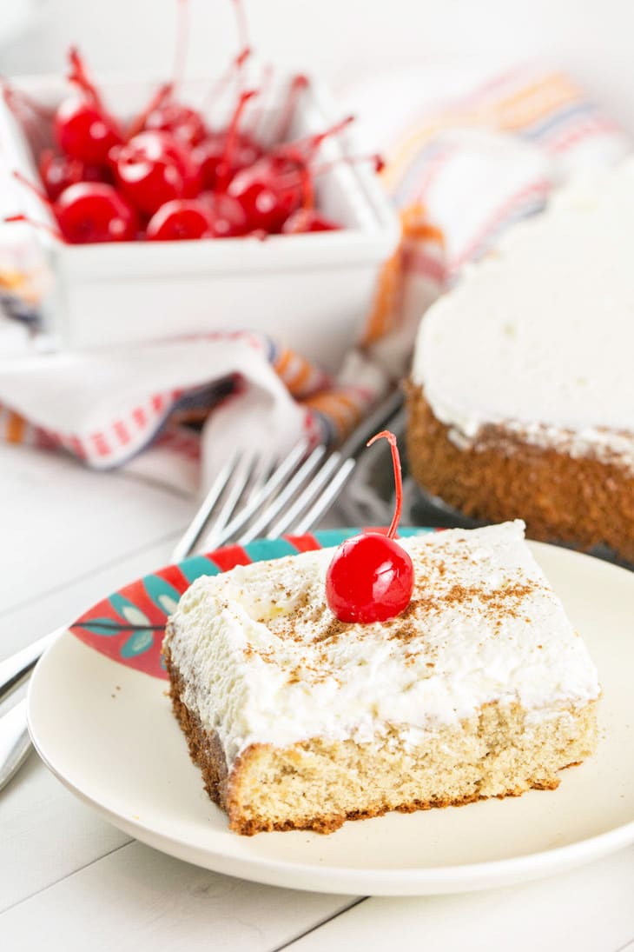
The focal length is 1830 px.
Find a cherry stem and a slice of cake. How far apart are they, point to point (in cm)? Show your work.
Cherry stem: pixel (396, 477), depth ≈ 44.7 cm
Slice of cake: pixel (380, 685), depth ≈ 41.3 cm
Offset across the image ≈ 4.7 cm
Depth offset = 44.7 − 41.3 = 3.4 cm
Total distance = √(offset across the image² + depth offset²) = √(4.7² + 3.4²) = 5.8 cm
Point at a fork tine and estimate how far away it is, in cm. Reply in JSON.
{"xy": [203, 512], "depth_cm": 57.2}
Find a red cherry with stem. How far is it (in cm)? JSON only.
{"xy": [372, 568], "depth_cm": 42.7}
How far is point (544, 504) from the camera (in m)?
0.521
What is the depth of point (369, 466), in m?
0.584
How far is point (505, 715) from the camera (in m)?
0.420
